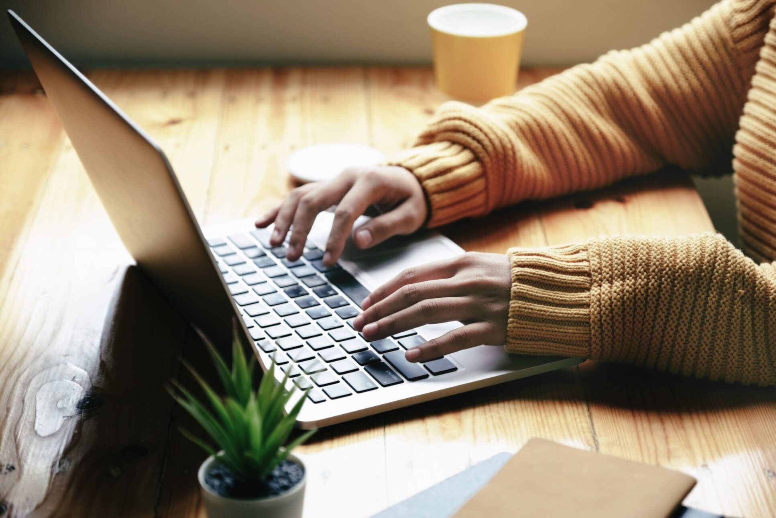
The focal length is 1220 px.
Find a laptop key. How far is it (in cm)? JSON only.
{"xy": [406, 366], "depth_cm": 95.3}
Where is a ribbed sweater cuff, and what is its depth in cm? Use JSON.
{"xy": [550, 301], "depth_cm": 97.8}
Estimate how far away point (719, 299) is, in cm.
96.9
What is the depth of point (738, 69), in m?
1.250
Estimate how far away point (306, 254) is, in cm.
115.4
